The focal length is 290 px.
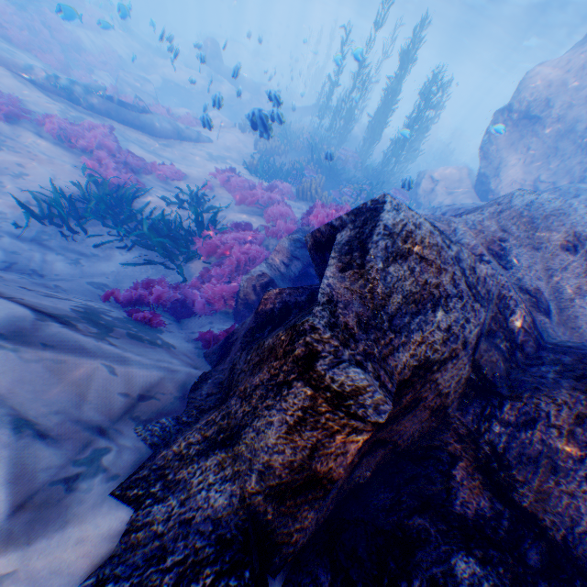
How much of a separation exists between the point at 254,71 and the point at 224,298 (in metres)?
43.3

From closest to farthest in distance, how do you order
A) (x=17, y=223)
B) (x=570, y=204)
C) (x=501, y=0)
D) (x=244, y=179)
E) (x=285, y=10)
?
(x=570, y=204)
(x=17, y=223)
(x=244, y=179)
(x=501, y=0)
(x=285, y=10)

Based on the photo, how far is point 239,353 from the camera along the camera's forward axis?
3.24 metres

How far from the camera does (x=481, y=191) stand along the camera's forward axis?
12.7m

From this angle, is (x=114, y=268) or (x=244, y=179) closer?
(x=114, y=268)

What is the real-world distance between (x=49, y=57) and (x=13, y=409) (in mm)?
19177

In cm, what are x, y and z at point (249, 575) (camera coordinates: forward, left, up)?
(142, 22, -137)

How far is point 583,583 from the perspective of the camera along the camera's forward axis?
1696mm

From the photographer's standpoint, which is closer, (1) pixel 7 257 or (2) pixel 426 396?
(2) pixel 426 396

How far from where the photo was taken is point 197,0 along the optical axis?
52.7m

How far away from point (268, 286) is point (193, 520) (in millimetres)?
3731

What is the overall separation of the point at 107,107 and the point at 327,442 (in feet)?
49.2

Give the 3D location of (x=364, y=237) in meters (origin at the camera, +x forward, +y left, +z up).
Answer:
(2.34, -0.57, 0.45)

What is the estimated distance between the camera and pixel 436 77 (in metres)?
15.8

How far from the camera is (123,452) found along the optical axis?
1.95 m

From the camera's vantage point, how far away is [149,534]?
5.16 ft

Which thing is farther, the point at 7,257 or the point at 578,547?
the point at 7,257

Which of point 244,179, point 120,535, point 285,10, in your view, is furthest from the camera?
point 285,10

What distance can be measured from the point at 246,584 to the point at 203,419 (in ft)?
3.36

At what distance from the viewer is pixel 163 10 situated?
41.7 meters

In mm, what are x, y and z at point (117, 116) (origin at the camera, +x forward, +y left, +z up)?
(11969, 7163, 7200)

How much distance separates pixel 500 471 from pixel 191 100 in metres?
30.8

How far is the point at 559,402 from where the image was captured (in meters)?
2.12
